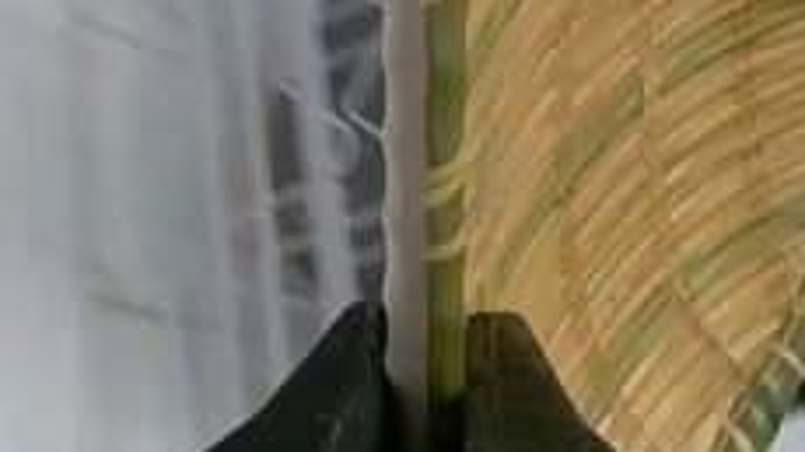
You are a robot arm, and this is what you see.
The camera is 34.2 centimeters above the work surface.
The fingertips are 25.6 centimeters off the work surface.
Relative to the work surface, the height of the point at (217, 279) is 0.0 centimeters.
